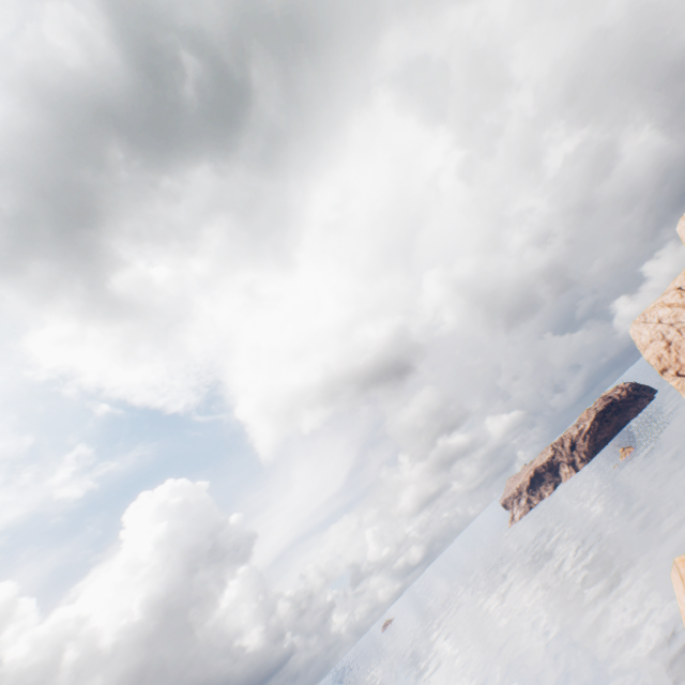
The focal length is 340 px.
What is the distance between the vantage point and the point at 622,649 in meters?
48.6

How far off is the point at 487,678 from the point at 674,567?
280ft

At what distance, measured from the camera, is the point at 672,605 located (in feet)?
156

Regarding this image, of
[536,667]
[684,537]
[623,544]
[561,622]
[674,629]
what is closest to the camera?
[674,629]

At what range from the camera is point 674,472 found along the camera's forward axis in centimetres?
7950

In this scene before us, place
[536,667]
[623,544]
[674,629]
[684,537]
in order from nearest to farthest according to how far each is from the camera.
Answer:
[674,629]
[684,537]
[536,667]
[623,544]

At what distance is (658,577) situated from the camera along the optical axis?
5459 cm

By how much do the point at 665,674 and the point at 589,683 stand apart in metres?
13.1

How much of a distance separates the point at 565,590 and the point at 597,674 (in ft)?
108

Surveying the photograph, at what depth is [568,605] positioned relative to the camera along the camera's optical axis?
231 feet

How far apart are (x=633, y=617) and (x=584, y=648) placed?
31.9 ft

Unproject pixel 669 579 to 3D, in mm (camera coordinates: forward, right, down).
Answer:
(52156, 49793, 36102)

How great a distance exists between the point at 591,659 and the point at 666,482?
160ft

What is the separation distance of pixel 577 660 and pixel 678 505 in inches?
1425

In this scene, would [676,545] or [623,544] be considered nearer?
[676,545]

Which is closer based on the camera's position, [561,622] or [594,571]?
[561,622]

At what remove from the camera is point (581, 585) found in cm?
7244

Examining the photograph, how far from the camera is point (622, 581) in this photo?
61.7 metres

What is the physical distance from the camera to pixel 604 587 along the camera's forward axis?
65188 millimetres

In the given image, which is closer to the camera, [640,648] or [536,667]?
[640,648]

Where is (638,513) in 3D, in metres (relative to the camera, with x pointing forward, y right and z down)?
(78.00, 67.40, 38.88)

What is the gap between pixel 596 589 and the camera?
6669 centimetres

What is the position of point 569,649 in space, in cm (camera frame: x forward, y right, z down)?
(5841, 3879, 5229)
